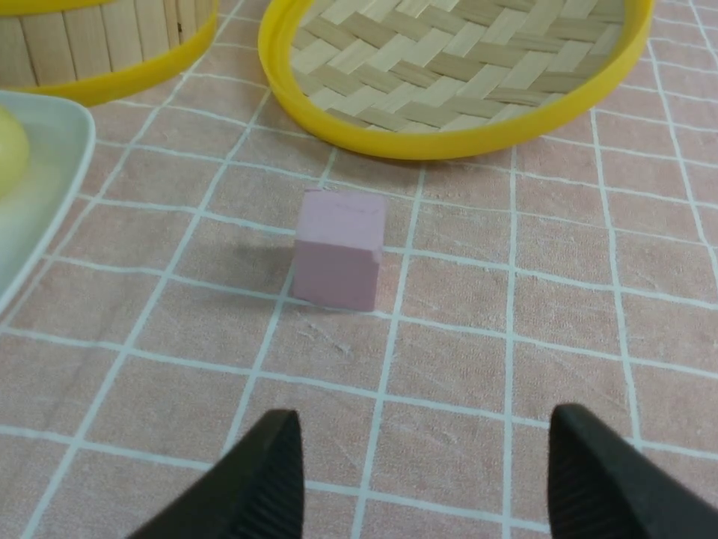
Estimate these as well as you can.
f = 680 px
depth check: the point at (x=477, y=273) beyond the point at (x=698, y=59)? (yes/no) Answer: No
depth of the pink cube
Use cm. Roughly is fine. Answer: Looking through the camera, the pink cube is about 26 cm away.
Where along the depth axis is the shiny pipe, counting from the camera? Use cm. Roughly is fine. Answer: I can't tell, because I don't see any shiny pipe.
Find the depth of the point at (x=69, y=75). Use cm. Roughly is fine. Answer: The depth at the point at (x=69, y=75) is 36 cm.
